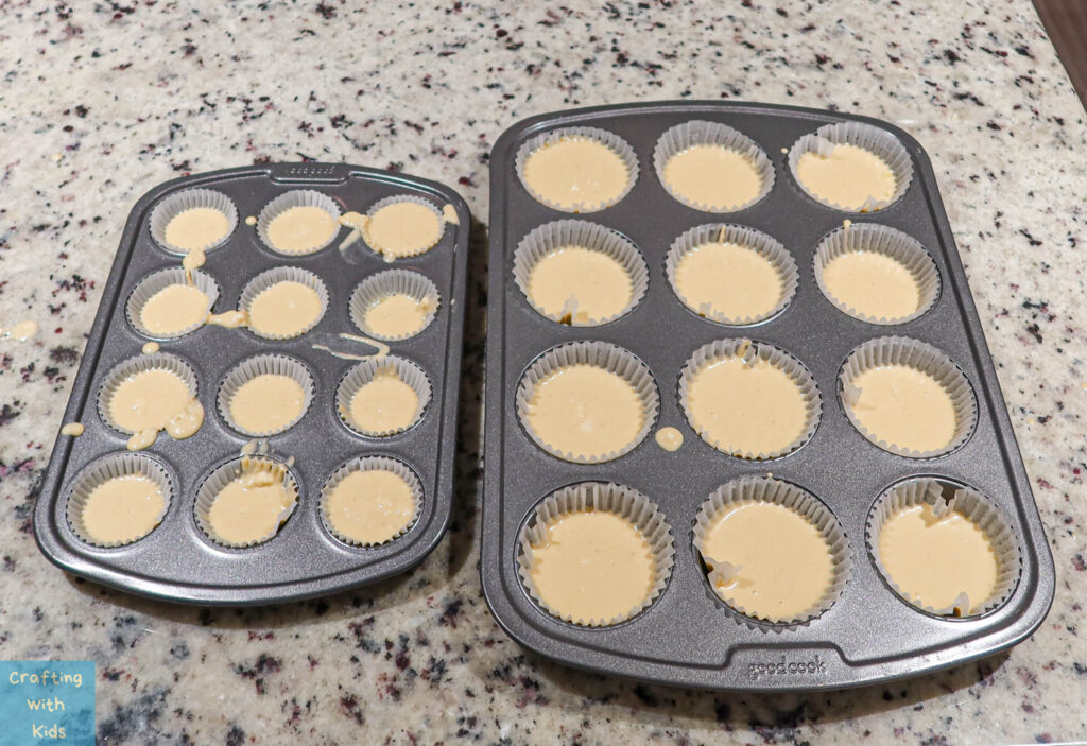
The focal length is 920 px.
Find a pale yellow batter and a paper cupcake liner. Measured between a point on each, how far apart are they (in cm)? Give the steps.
Pale yellow batter: pixel (768, 560), depth ≈ 40.2 cm
Paper cupcake liner: pixel (791, 503), depth ≈ 41.5 cm
Offset in the image plane ≈ 2.7 cm
Depth offset = 41.5 − 40.2 = 1.3 cm
Distance = √(offset in the image plane² + depth offset²) = √(2.7² + 1.3²) = 3.0 cm
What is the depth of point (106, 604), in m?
0.397
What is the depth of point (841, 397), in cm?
42.9
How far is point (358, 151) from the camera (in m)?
0.548
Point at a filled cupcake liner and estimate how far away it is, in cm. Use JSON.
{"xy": [599, 504], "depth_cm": 41.3}
